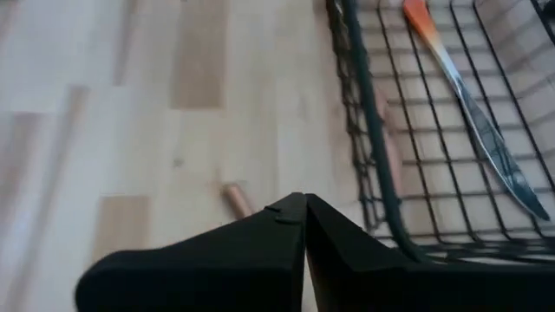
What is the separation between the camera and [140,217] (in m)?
0.20

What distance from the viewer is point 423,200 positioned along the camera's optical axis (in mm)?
215

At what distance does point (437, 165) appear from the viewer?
0.743 feet

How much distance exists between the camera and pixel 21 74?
9.68 inches

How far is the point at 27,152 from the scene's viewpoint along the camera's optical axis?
0.22m

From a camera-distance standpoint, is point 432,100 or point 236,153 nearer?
point 236,153

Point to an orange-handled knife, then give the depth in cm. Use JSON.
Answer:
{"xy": [451, 74], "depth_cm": 25.4}

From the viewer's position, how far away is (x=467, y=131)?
0.786 feet

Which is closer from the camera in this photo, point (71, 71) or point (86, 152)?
point (86, 152)

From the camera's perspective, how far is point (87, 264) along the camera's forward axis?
191mm

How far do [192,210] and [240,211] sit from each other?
0.04m

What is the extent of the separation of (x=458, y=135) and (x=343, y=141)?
0.10 meters

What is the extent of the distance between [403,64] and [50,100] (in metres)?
0.32

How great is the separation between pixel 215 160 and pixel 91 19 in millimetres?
197

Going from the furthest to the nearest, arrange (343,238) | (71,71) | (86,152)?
(71,71) > (86,152) > (343,238)

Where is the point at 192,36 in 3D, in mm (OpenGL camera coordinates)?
(-82, 116, -268)

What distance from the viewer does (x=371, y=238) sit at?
0.228 ft

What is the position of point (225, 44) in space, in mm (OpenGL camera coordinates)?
(-50, 107, -266)
